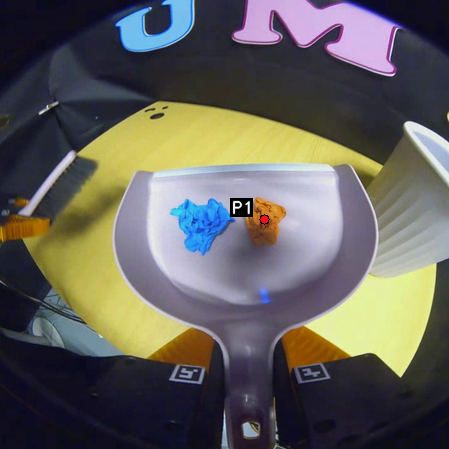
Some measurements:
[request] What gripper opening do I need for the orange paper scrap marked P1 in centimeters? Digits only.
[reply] 3.0
